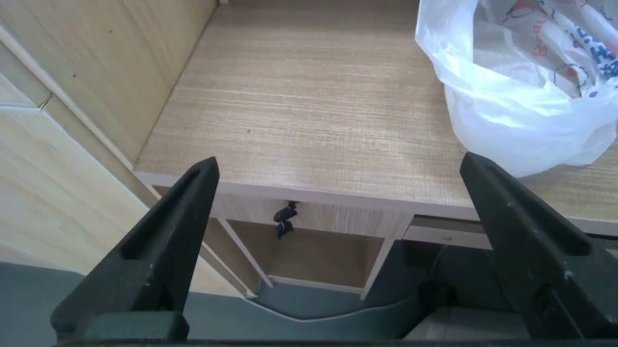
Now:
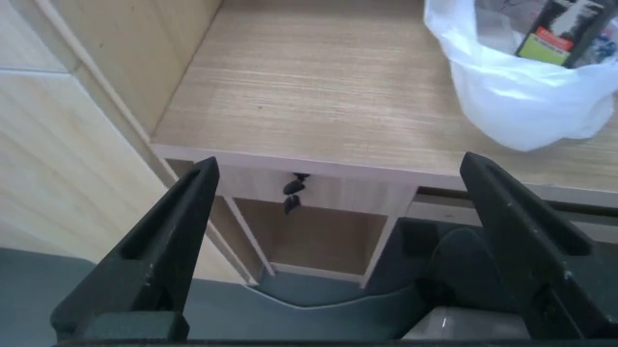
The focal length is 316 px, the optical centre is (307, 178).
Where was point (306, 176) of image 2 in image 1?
[298, 203]
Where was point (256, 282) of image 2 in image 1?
[254, 295]
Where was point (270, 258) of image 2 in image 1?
[268, 272]
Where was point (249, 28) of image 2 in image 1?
[239, 44]
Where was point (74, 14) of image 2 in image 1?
[42, 46]
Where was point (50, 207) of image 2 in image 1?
[38, 229]
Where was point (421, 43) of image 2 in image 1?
[418, 59]
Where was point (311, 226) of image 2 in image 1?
[309, 237]
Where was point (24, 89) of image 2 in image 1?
out of view
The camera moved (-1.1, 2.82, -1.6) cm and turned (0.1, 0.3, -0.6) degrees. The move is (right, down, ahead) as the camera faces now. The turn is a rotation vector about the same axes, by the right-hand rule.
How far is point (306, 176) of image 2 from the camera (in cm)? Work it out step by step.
In image 1: (298, 203)
Lens distortion: small
With the camera's turn undone = (298, 203) rotated by (-0.1, -0.3, 0.6) degrees = (296, 203)
Parallax in y = 203 − 176 = 27 px
Pixels from centre = 203 − 178 = 25 px
Depth = (focal length × move down − pixels from centre × move ahead) / parallax = (316 × 2.82 − 25 × (-1.6)) / 27 = (891.12 − (-40)) / 27 = 931.12 / 27 = 34.5 cm
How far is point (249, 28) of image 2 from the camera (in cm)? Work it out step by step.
In image 1: (239, 44)
Lens distortion: small
With the camera's turn undone = (239, 44) rotated by (-0.1, -0.3, 0.6) degrees = (239, 44)
Parallax in y = 44 − 28 = 16 px
Pixels from centre = 44 − 178 = -134 px
Depth = (focal length × move down − pixels from centre × move ahead) / parallax = (316 × 2.82 − (-134) × (-1.6)) / 16 = (891.12 − 214.4) / 16 = 676.72 / 16 = 42.3 cm
